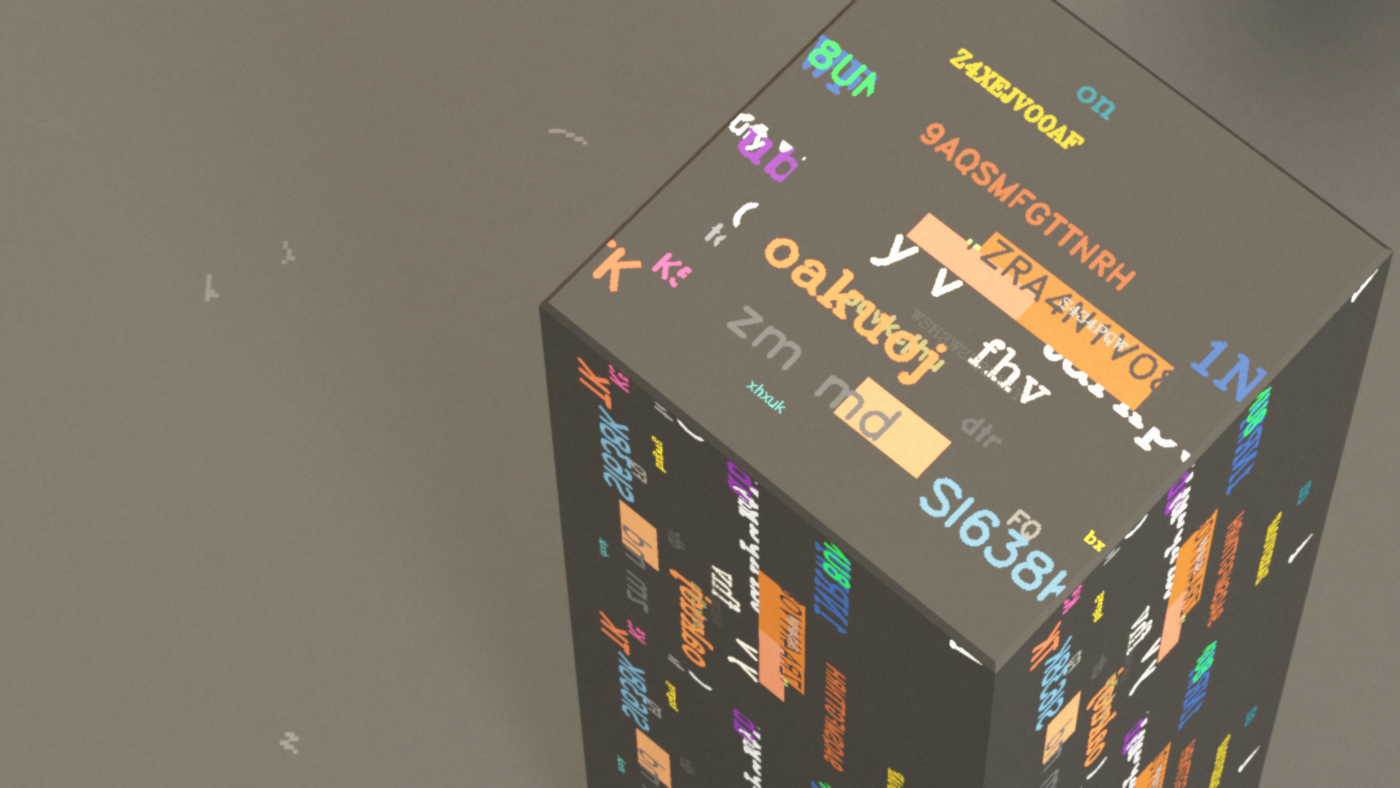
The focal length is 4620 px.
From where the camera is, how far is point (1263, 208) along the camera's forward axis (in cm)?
54.3

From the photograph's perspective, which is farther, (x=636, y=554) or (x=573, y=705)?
(x=573, y=705)

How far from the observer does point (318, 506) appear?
29.45 inches

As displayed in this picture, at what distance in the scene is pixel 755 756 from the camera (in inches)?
23.86

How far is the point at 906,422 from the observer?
1.743ft

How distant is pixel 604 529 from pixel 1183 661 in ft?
0.253

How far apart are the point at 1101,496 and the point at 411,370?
9.86 inches

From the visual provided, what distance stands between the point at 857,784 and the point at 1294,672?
0.167 meters

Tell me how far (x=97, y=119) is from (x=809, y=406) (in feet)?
0.910

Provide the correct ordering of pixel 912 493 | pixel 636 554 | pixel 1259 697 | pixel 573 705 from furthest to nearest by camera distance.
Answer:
pixel 573 705 > pixel 1259 697 > pixel 636 554 > pixel 912 493

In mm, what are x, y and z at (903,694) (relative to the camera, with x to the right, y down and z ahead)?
(24, 35, 546)

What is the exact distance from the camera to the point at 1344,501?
0.746 meters

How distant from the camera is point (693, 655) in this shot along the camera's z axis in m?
0.594

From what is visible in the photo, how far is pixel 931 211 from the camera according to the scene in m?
0.543

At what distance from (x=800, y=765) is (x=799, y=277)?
82 mm

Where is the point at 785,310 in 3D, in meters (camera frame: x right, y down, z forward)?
(0.010, -0.010, 0.538)

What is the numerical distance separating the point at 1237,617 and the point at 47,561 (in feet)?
0.738

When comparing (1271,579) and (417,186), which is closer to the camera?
(1271,579)

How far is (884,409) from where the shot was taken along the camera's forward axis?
53.2cm

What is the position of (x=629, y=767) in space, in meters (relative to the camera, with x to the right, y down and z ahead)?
(-0.010, 0.053, 0.653)

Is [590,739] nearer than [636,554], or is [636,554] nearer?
[636,554]

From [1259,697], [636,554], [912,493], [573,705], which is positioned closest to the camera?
[912,493]

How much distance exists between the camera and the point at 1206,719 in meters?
0.630
